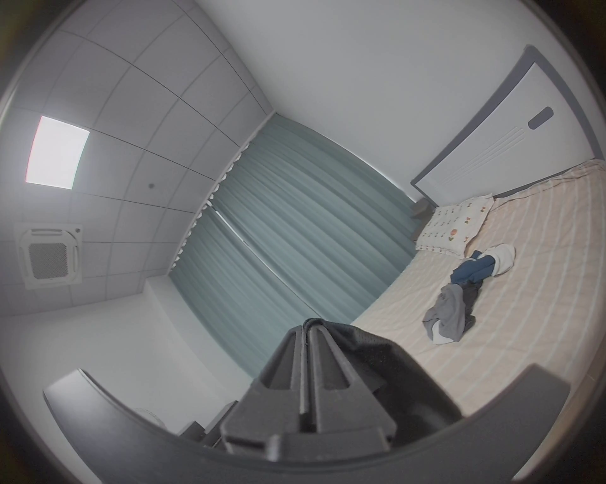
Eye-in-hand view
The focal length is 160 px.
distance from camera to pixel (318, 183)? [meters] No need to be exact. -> 1.85 meters
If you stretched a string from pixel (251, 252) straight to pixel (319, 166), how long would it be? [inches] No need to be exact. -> 54 inches
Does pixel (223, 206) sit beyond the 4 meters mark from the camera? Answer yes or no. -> no
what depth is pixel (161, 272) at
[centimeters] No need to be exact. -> 233 centimeters
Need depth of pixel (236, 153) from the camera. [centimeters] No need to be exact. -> 211 centimeters
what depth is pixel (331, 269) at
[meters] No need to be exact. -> 1.80 meters
